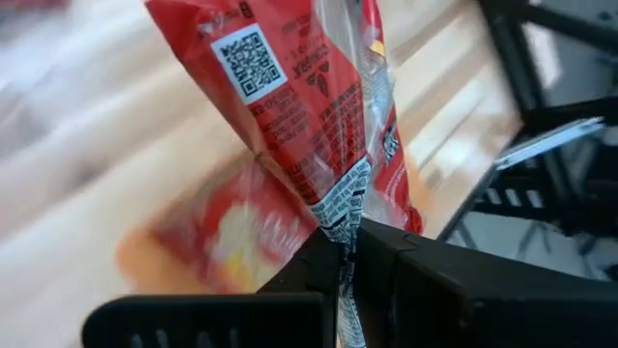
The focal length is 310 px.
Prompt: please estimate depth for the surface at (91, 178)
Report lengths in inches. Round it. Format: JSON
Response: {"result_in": 9}

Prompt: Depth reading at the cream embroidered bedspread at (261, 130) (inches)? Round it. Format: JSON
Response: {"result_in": null}

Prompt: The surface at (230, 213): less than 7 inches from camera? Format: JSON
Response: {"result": false}

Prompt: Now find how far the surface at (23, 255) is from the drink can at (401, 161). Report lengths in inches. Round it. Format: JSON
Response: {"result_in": null}

